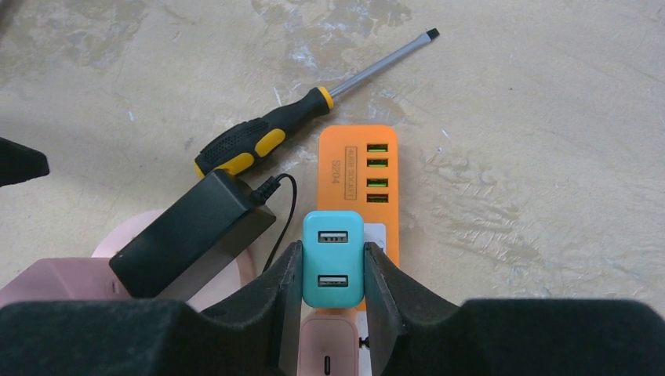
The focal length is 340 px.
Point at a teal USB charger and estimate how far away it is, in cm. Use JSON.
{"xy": [333, 234], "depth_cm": 14.2}
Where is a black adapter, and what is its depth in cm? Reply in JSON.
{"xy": [172, 258], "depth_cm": 16.0}
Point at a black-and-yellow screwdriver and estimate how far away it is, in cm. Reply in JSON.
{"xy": [245, 144], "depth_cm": 21.6}
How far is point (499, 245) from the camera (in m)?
0.222
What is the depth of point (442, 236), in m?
0.225
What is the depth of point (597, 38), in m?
0.247
